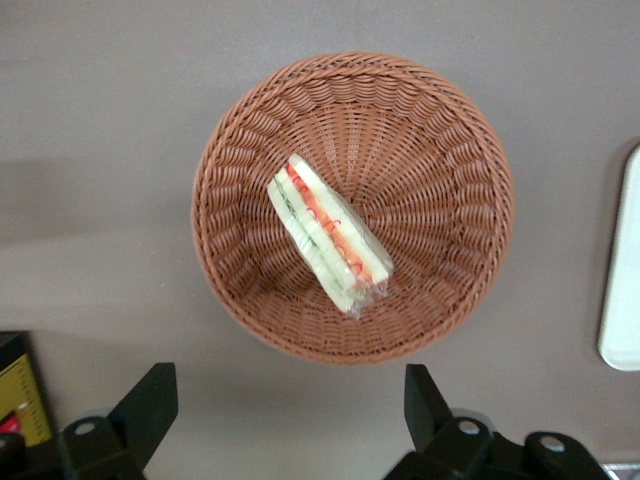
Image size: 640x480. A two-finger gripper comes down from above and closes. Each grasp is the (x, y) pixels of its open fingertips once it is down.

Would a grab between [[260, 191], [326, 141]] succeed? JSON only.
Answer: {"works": false, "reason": "slips"}

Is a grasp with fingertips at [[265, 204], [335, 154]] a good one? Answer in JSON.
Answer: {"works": false, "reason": "slips"}

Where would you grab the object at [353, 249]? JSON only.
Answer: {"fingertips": [[309, 283], [378, 230]]}

